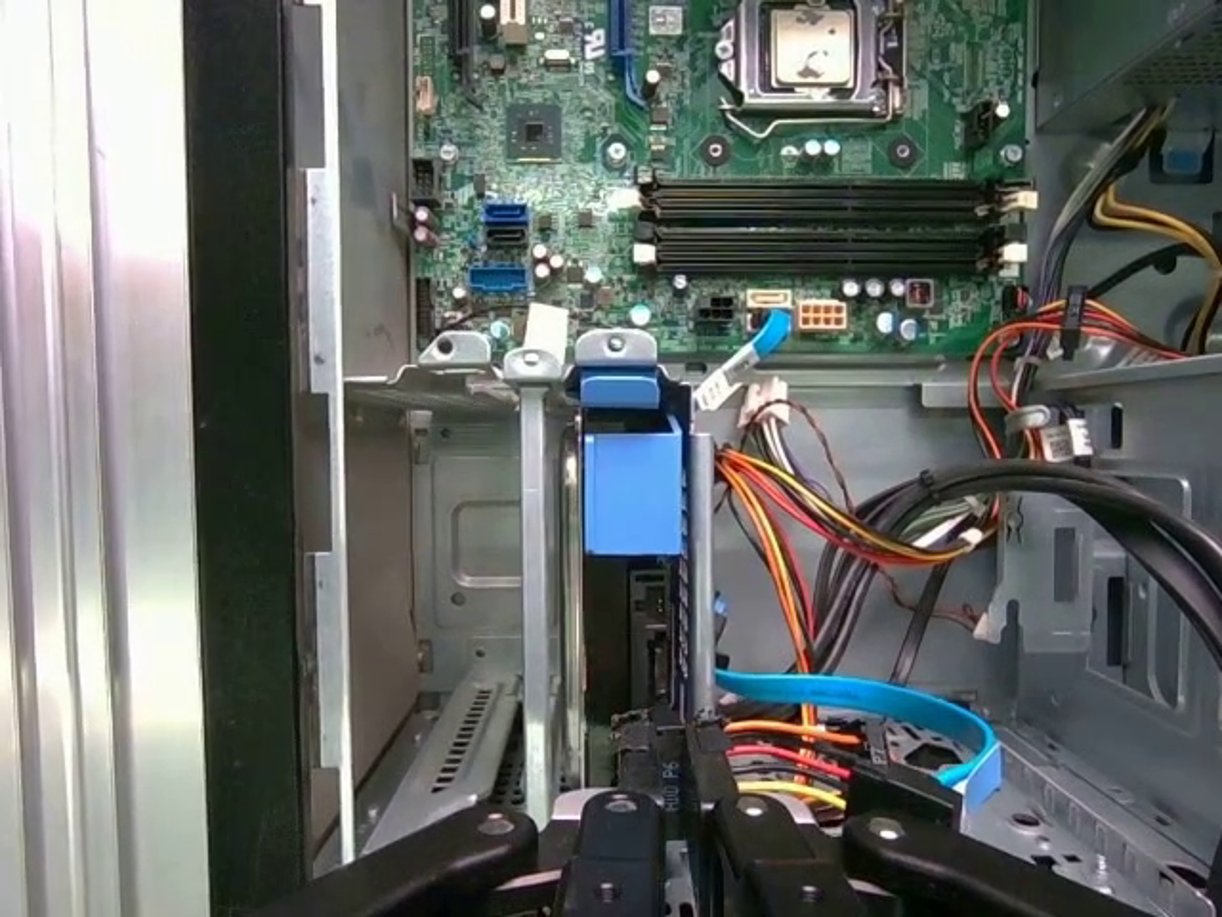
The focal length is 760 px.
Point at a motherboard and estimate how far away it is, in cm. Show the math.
Location: (676, 170)
Endpoints: (409, 178), (1022, 178)
Span in the image = 1022 - 409 = 613 px
Physical span: about 24.5 cm
Distance = focal length * physical span / span in the image = 760 * 24.5 / 613 = 30.4 cm
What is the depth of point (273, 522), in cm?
14.7
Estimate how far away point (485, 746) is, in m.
0.245
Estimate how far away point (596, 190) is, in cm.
30.2
